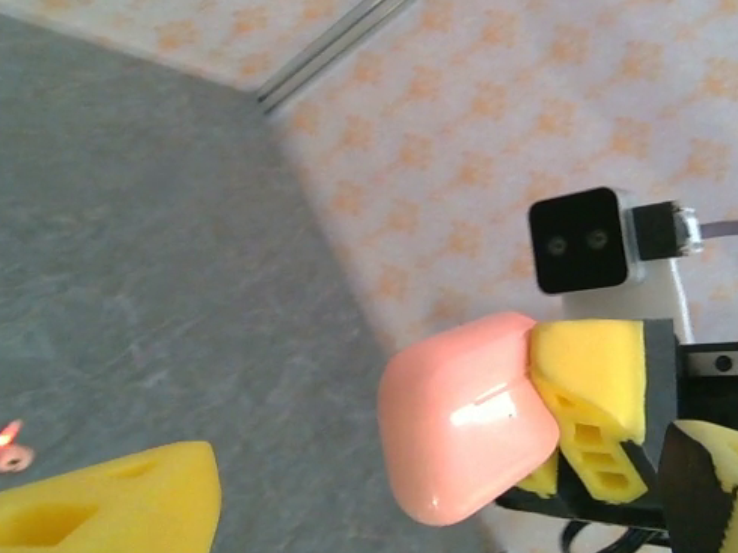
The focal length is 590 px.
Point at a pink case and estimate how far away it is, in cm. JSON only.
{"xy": [467, 427], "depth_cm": 13.9}
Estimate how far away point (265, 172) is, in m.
0.779
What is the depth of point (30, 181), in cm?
47.3
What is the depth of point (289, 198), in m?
0.796
